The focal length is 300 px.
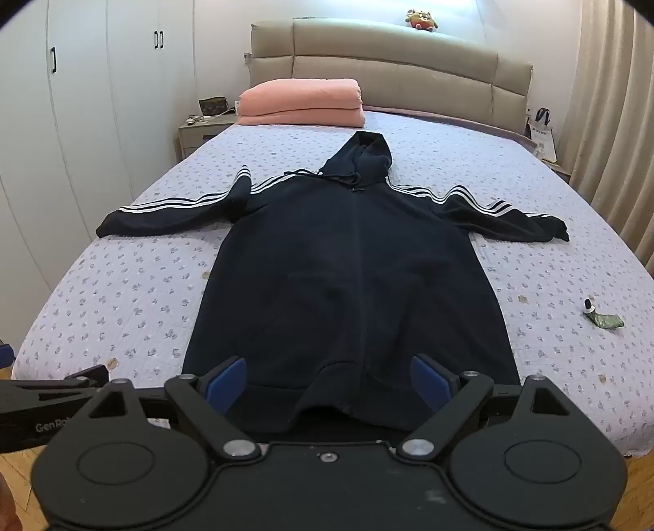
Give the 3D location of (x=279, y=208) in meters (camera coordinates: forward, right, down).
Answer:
(0.660, -0.103, -0.127)

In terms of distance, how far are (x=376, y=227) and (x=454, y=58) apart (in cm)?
172.8

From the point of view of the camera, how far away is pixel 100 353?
36.1cm

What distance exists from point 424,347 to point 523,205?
0.757 meters

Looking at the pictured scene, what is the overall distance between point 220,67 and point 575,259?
2455 mm

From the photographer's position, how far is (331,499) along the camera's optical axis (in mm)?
41

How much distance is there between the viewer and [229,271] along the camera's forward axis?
49.5 cm

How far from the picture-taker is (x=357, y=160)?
86.0 cm

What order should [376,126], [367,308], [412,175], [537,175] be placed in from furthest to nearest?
[376,126] > [537,175] > [412,175] > [367,308]

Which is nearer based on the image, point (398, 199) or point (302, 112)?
point (398, 199)

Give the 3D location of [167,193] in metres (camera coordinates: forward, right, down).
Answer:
(0.761, -0.447, -0.209)

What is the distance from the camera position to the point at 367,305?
17.18 inches

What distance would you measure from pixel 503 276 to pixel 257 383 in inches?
19.60

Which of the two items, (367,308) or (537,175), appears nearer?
(367,308)

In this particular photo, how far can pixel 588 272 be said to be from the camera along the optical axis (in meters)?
0.586

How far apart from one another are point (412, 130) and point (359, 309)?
133.5 cm

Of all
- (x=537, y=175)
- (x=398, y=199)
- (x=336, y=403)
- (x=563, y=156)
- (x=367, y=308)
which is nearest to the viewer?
(x=336, y=403)

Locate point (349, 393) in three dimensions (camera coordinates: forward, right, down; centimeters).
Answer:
(30.1, 2.3, 13.5)

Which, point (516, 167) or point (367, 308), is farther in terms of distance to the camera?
point (516, 167)

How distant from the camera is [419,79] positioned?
1628mm

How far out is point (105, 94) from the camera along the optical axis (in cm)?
107.2

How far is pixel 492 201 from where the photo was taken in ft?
2.722

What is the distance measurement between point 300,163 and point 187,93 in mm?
1650
